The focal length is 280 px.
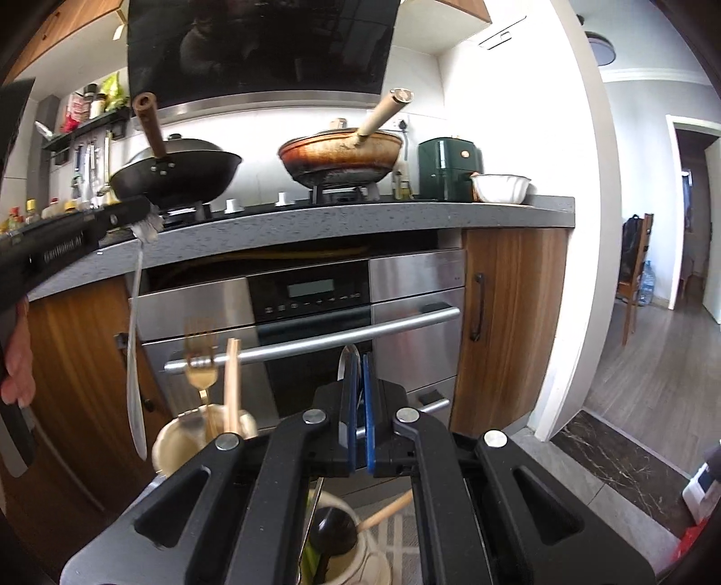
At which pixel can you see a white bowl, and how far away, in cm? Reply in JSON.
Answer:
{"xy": [500, 188], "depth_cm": 66.4}

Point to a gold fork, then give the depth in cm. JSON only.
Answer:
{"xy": [201, 360], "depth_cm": 19.0}

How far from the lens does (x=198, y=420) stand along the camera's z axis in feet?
0.575

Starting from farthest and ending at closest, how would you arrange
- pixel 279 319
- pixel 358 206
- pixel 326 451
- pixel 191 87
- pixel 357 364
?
pixel 191 87
pixel 279 319
pixel 358 206
pixel 357 364
pixel 326 451

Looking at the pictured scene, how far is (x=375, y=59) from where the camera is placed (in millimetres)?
687

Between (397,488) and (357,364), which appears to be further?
(397,488)

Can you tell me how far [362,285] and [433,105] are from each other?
995 mm

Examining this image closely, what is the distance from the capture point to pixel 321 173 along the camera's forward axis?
22.83 inches

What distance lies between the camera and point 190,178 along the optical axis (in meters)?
0.460

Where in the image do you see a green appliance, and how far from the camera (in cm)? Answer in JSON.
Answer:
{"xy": [451, 169], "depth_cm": 83.5}

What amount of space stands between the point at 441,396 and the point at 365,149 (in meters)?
0.555

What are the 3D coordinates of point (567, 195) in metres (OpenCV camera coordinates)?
(0.601, -0.283, 0.584)

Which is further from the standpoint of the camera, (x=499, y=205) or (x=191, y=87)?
(x=191, y=87)

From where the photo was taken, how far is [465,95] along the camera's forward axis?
834 mm

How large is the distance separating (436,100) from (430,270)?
953 mm

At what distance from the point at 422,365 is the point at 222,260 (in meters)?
0.418

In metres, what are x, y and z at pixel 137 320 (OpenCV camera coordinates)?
(-0.337, 0.039, 0.327)

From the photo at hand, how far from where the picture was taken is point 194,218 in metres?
0.543

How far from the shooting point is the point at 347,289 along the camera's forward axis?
0.436 m

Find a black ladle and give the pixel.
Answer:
(334, 527)

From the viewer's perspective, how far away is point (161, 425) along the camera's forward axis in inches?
14.74

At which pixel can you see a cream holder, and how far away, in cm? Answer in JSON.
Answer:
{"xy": [176, 443], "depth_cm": 15.3}

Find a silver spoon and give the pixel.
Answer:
[134, 375]
